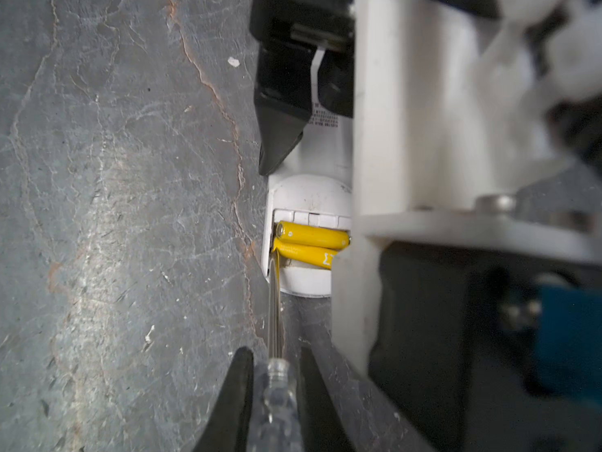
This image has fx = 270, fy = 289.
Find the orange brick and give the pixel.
I can't tell, because I don't see any orange brick.
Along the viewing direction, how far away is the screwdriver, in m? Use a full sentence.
By my estimate, the screwdriver is 0.072 m from the camera.
